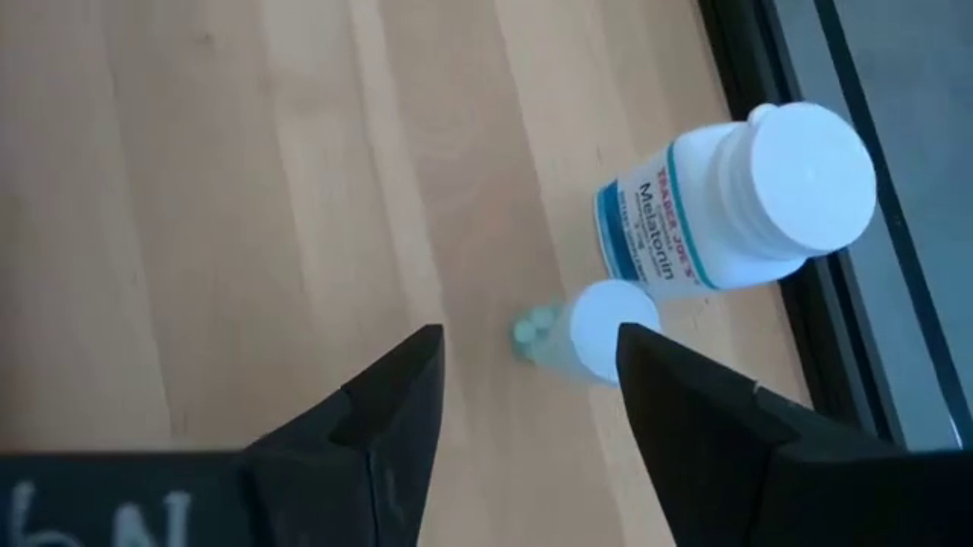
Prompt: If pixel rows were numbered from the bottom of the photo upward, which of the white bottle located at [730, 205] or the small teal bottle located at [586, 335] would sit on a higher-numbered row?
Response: The white bottle

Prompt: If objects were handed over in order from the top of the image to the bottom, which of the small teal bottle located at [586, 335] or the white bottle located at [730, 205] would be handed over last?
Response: The small teal bottle

